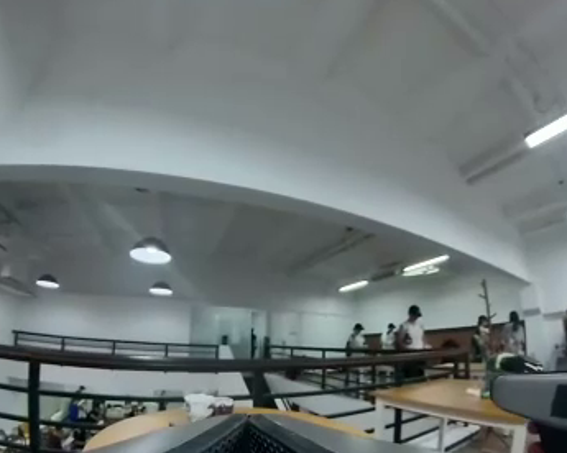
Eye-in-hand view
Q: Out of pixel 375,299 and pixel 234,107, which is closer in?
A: pixel 234,107
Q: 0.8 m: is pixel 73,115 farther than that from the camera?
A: yes
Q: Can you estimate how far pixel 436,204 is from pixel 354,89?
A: 1.58 m
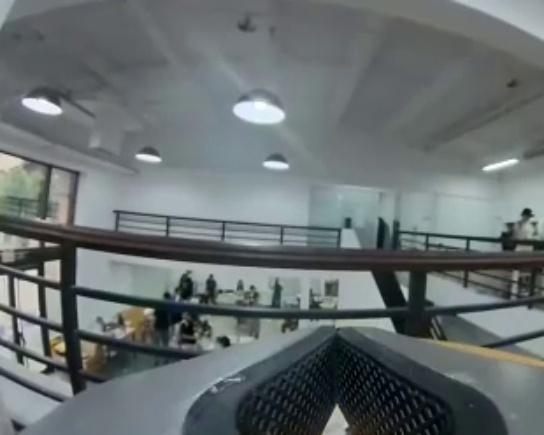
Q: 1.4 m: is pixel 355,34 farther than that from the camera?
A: yes
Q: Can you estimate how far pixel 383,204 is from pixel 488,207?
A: 2.77 m
